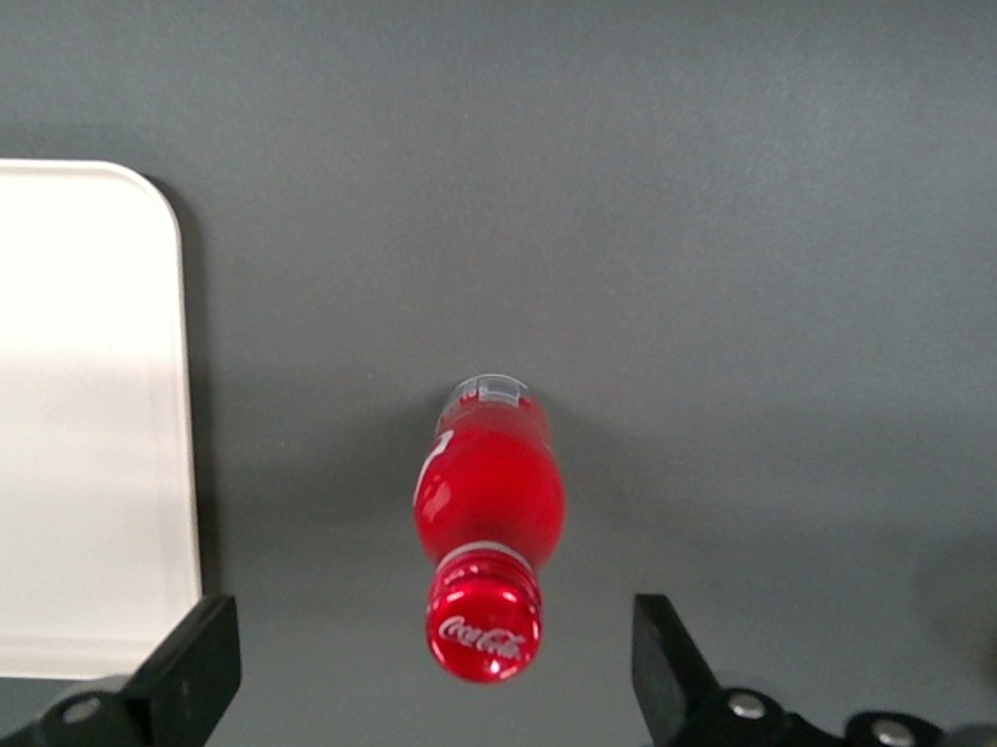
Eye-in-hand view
Can you tell how far the coke bottle at (488, 514) is from the camera? A rough figure will do. Spell it out. Twenty-one centimetres
tool tip to the tray at (37, 411), in tool frame
A rough figure will do. Spell it out. Left: twenty-one centimetres, then up: one centimetre, then forward: eighteen centimetres
quick check: the coke bottle at (488, 514) left or right of the tool tip Right
